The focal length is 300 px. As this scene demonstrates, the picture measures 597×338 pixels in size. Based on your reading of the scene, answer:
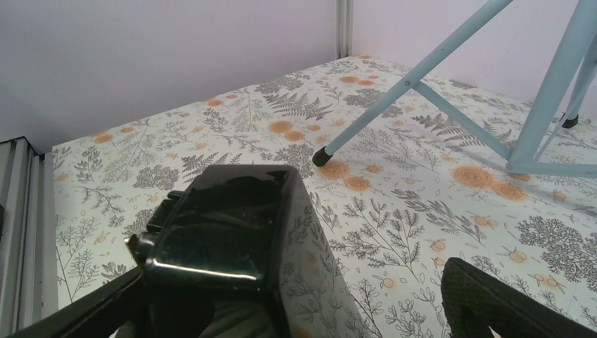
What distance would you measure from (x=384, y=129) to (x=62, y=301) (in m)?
0.45

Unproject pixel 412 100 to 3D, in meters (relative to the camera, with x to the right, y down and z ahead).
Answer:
(0.208, -0.131, 0.554)

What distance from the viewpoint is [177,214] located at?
0.07 m

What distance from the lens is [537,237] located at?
293mm

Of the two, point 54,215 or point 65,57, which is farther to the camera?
point 65,57

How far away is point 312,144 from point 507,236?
0.866 feet

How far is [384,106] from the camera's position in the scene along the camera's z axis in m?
0.32

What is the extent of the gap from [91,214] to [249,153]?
0.21 meters

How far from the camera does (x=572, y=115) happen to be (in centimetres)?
42.1

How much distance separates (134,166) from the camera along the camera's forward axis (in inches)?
17.20

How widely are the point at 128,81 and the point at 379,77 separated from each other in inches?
19.87

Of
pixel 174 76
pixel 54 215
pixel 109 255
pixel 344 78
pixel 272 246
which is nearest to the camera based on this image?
pixel 272 246

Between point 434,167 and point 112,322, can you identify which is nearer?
point 112,322

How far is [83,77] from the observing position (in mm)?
528

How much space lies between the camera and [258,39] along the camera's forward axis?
67.7 cm

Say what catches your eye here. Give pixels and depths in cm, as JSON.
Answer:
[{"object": "box", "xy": [226, 225], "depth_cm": 6.4}]

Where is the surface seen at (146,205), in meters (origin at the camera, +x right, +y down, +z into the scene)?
(-0.188, 0.042, 0.368)

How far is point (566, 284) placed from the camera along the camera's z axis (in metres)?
0.25
